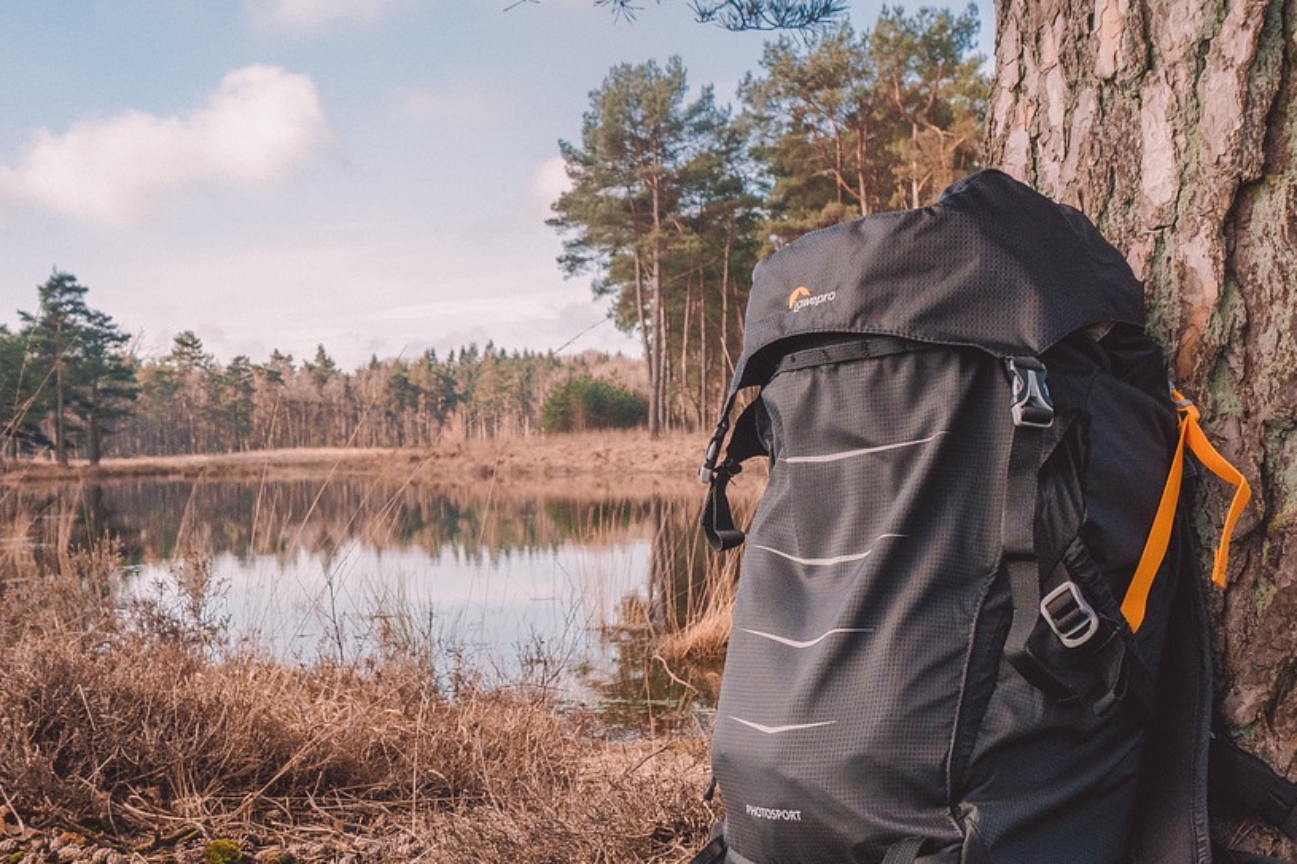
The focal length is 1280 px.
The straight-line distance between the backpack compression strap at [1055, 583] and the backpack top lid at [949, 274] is 22.0 cm.
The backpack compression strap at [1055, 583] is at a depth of 83.2 cm.
